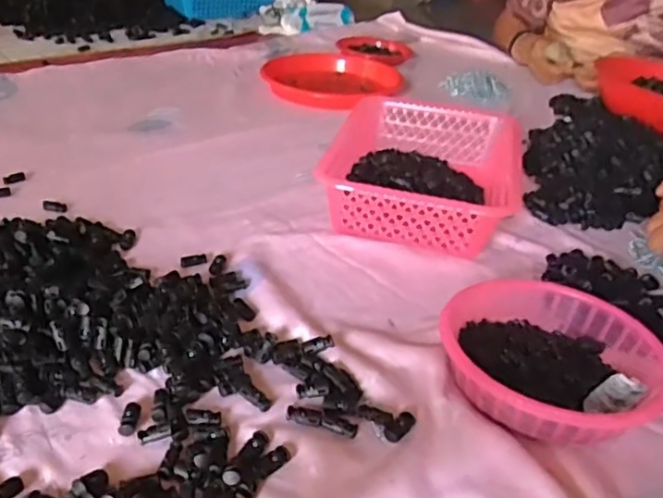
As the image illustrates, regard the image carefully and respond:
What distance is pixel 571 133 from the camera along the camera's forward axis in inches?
36.10

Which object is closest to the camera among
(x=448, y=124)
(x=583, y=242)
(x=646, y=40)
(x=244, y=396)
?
(x=244, y=396)

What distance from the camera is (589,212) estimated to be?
0.782 m

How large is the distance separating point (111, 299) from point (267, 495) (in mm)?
224

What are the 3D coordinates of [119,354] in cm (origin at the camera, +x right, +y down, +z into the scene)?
(-17.5, 8.7, 48.6)

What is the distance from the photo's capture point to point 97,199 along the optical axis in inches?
27.64

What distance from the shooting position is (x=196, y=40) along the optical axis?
130.2cm

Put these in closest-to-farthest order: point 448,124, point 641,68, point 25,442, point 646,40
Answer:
point 25,442 → point 448,124 → point 641,68 → point 646,40

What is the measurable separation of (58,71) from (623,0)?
39.55 inches

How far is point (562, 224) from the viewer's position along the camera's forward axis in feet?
2.540

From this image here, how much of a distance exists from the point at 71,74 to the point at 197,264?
1.976 ft

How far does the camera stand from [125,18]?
132.1 centimetres

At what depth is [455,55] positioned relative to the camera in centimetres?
132.4

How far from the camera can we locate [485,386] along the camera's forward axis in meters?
0.472

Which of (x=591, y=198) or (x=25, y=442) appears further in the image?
(x=591, y=198)

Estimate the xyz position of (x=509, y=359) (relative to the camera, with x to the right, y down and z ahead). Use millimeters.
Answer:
(142, 92, 529)

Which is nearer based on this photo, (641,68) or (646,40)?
(641,68)

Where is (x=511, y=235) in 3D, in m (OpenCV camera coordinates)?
(0.197, -0.013, 0.738)

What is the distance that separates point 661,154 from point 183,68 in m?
0.760

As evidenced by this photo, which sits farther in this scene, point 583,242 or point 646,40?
point 646,40

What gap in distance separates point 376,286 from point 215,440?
26.5 centimetres

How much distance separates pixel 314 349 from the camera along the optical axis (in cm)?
52.5

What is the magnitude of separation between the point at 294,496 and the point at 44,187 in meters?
0.507
